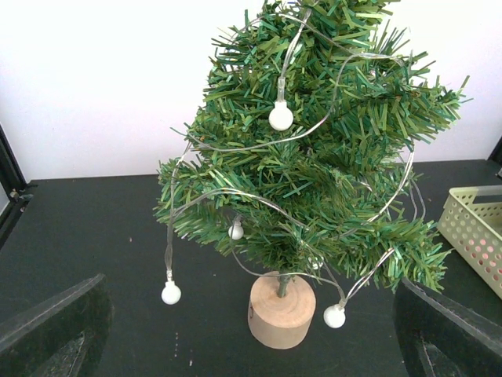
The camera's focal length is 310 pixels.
(1) Using a depth slice that isolates whichever of the white bulb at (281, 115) and the wooden disc is nearer, would the slice exclude the wooden disc?
Solution: yes
(2) Compared with the wooden disc, does the white bulb have more room between it and the photo's top edge?
Solution: no
(3) Moving straight at a fixed speed, which of the white bulb or the wooden disc would take the camera fewer seconds to touch?
Solution: the white bulb
(4) If this photo were flipped upside down, would the wooden disc appear below the white bulb?
Solution: no
